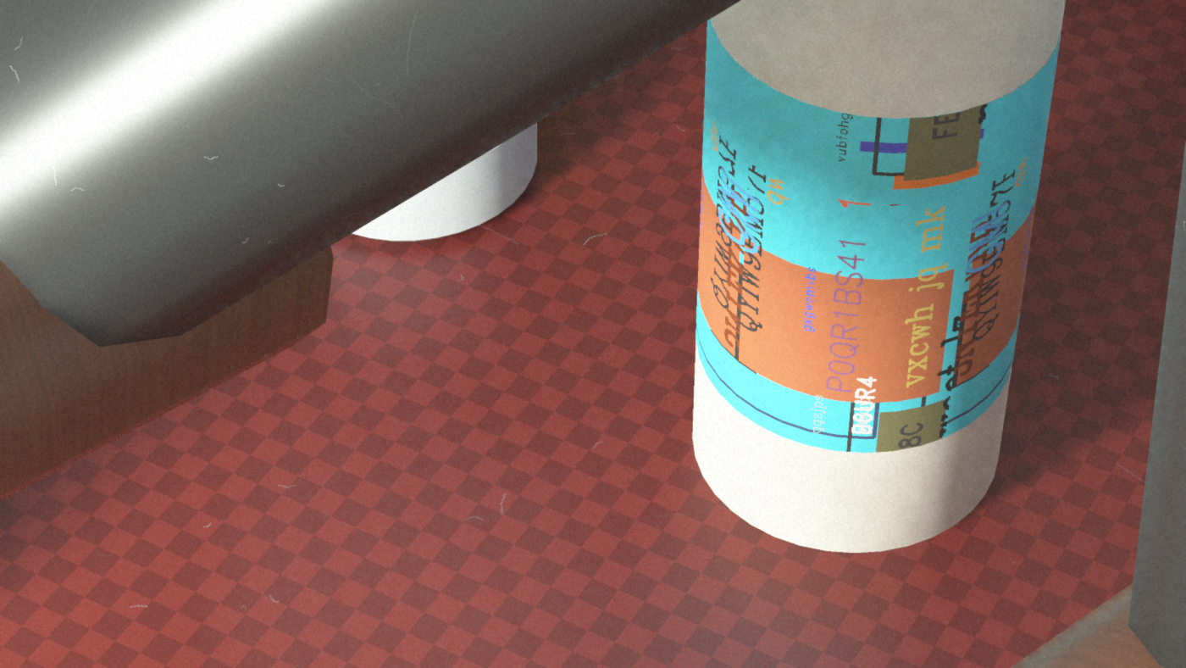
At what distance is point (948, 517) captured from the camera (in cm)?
77.5

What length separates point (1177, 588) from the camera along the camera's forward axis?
0.490 meters

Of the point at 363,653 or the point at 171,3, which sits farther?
the point at 363,653

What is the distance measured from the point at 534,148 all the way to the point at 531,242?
32mm

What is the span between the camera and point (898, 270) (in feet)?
2.294

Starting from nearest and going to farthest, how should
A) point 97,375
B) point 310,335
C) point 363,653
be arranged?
point 97,375 → point 363,653 → point 310,335

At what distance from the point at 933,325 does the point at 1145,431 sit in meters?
0.120

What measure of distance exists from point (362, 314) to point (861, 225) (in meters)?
0.205

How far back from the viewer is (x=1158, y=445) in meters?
0.485

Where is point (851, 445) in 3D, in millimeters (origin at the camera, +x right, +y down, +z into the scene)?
(69, 30, 743)

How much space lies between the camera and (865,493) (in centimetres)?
75.6

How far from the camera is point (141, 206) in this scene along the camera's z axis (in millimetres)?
448

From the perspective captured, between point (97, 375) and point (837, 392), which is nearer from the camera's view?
point (97, 375)

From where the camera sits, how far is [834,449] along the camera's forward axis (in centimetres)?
74.5

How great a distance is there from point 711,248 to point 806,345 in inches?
1.46

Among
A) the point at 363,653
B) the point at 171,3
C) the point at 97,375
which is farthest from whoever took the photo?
the point at 363,653

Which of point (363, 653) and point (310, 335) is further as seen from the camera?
point (310, 335)

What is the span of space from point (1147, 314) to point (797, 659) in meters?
0.175

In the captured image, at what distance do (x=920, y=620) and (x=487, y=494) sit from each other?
0.127 metres

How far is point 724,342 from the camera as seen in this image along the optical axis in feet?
2.446

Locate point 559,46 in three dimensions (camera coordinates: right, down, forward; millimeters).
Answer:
(-5, -43, 420)

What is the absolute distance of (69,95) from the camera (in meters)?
0.445

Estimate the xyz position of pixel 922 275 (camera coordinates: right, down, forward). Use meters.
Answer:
(0.083, -0.015, 0.702)
